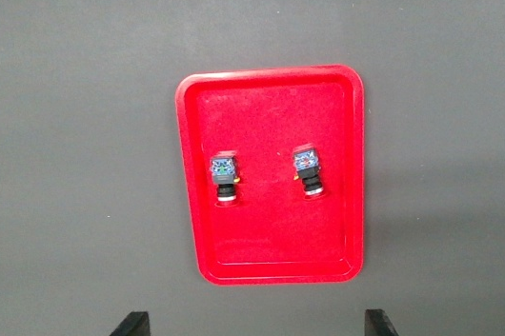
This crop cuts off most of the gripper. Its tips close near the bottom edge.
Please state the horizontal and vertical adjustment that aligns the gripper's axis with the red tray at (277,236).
Right: 0.2 centimetres, down: 4.3 centimetres
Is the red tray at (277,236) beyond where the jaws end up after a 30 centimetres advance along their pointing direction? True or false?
True
